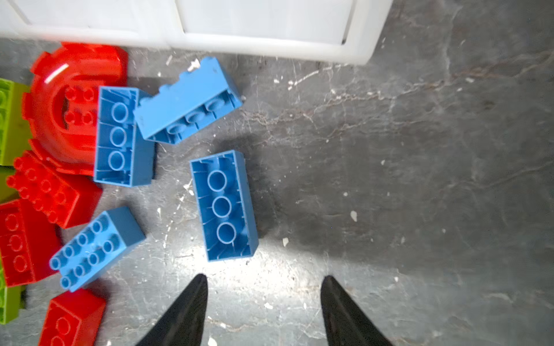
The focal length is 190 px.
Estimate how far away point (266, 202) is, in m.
0.143
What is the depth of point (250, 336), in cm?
14.7
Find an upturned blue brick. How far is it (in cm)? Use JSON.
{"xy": [224, 206], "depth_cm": 12.9}
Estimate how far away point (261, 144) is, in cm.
14.2
